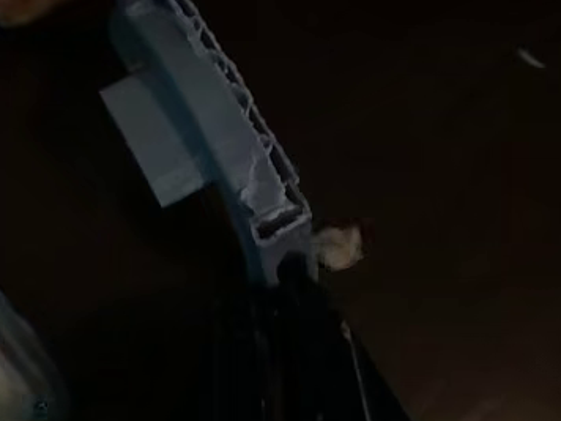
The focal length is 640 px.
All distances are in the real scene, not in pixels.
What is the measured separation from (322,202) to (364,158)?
0.046ft

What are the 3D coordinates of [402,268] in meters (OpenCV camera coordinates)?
(0.024, 0.012, 0.133)

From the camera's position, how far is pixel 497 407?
129 mm

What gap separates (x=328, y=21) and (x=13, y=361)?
0.319 ft

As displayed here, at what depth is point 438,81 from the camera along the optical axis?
148 millimetres

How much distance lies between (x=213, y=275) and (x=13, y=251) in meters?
0.039

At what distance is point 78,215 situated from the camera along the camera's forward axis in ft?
0.408

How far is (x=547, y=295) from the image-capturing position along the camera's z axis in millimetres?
138

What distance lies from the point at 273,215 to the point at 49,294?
0.047m

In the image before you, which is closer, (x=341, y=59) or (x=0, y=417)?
(x=0, y=417)

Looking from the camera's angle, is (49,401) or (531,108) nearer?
(49,401)

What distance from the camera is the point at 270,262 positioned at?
0.342ft

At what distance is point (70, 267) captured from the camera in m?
0.121

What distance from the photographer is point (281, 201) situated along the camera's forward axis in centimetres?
10.6

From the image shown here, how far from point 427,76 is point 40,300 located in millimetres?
95

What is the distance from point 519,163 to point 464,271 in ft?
0.094

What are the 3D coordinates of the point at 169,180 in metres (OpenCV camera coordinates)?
(-0.019, -0.005, 0.106)

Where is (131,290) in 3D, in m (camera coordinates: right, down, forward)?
(-0.029, 0.015, 0.122)

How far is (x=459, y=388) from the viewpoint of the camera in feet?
0.420

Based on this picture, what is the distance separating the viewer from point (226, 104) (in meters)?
0.106

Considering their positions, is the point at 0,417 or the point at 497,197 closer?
the point at 0,417
